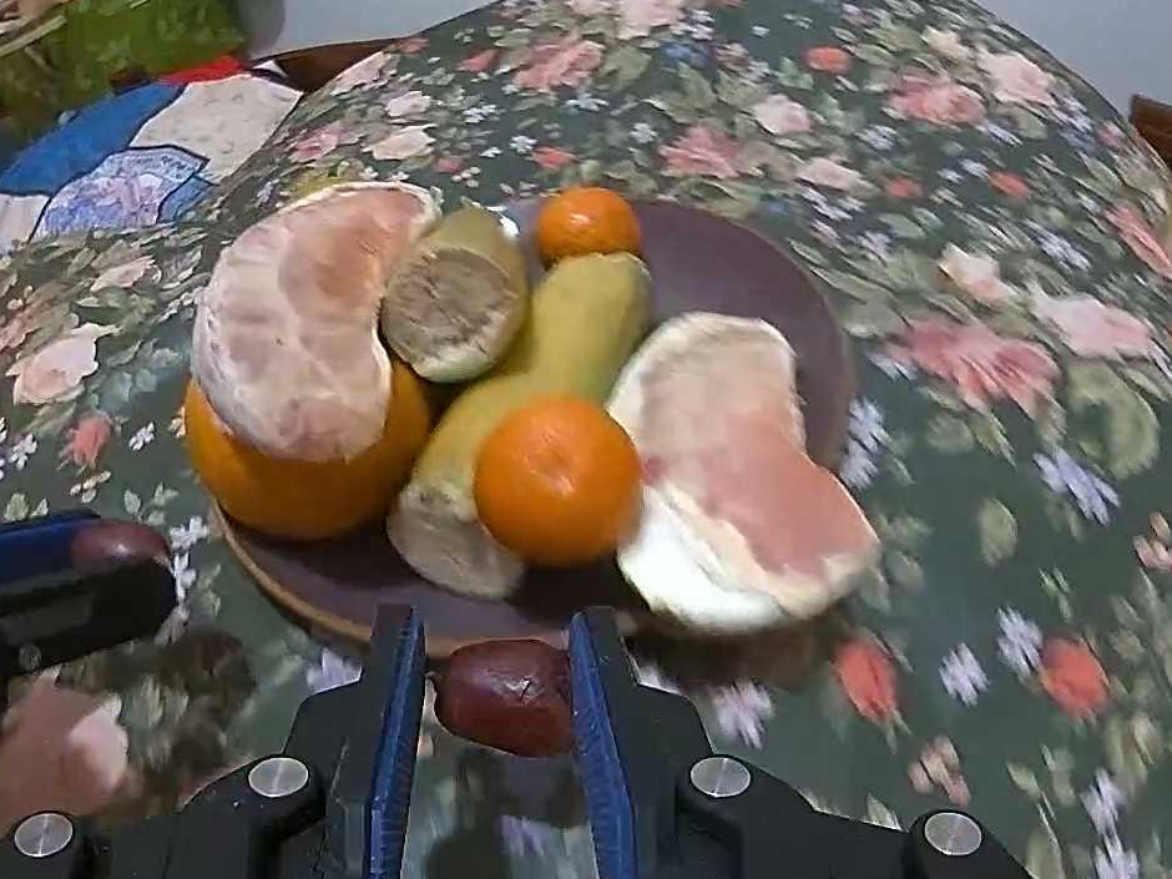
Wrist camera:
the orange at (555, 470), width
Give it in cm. From the image, the width of the orange at (555, 470) is estimated at 3.3 cm.
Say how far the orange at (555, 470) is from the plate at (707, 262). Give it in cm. The distance from the orange at (555, 470) to the plate at (707, 262) is 13.4 cm.
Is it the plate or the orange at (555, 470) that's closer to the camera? Looking at the plate and the orange at (555, 470), what sits nearer the lens is the orange.
